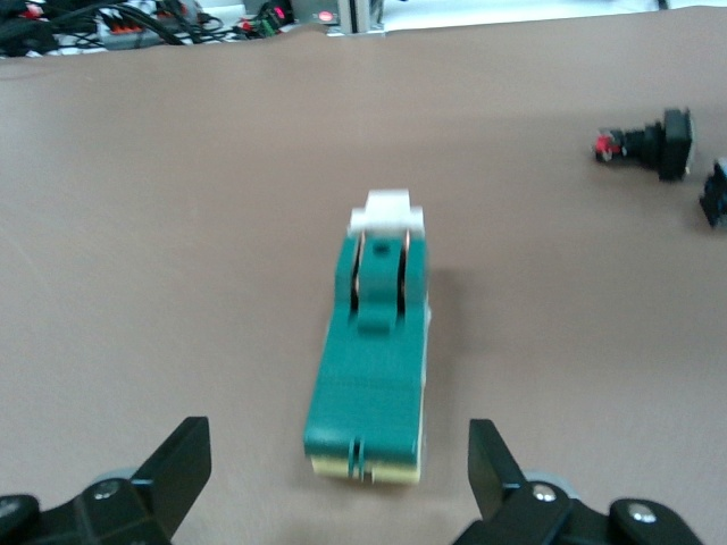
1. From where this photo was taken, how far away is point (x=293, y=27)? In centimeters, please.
That's 70.5 centimeters.
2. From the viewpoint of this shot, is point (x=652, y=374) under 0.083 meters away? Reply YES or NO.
NO
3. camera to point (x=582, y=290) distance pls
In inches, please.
That's 9.7 inches.
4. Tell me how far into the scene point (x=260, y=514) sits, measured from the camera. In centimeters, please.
About 17.3 centimeters.
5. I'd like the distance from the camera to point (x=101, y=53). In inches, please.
It's 26.4 inches away.
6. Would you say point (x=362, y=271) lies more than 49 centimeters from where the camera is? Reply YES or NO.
NO
